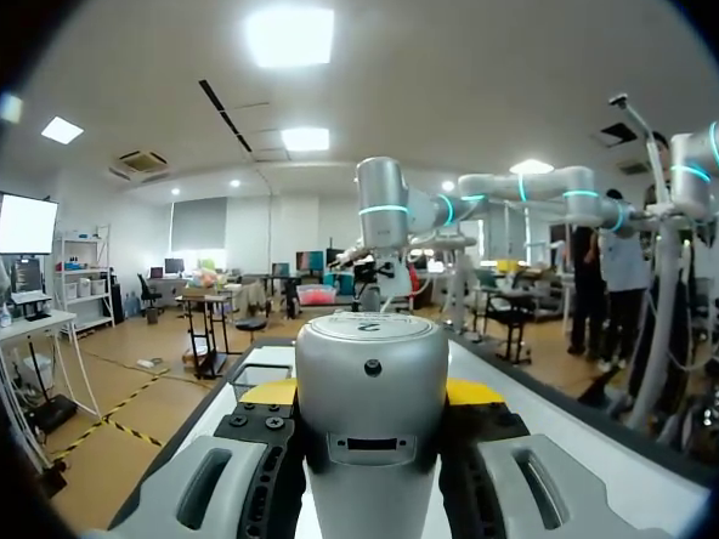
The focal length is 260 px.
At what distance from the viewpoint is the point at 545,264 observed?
167.32 inches

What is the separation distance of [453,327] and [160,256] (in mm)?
5590

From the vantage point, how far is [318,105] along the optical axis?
228.5 centimetres

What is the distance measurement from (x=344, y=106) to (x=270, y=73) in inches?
36.68

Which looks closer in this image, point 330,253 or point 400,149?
point 400,149

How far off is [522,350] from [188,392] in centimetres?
328.8

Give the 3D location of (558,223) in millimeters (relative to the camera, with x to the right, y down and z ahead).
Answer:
(4235, -992, 4258)

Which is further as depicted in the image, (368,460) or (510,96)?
(510,96)

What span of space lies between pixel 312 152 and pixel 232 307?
106.58 inches

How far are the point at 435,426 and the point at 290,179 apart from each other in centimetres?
473.0

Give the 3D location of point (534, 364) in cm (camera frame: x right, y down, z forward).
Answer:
(171.3, 95.1, 198.0)

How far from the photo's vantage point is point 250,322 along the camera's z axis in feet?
7.992

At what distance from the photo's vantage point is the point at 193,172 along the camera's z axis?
3.466 m

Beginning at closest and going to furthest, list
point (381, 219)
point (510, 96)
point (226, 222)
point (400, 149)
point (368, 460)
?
point (368, 460) → point (381, 219) → point (510, 96) → point (400, 149) → point (226, 222)

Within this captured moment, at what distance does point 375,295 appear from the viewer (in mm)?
491

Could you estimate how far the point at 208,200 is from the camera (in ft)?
14.751

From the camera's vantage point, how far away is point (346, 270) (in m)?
2.027

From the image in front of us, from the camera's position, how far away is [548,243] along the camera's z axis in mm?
4265

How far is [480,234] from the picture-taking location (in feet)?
14.678

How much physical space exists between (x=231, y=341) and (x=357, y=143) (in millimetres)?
3112

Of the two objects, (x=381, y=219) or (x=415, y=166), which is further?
(x=415, y=166)

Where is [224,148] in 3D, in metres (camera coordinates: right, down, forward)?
(-1.942, -1.695, 2.989)

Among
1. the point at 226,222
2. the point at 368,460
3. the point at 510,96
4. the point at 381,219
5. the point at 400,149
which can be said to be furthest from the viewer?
the point at 226,222
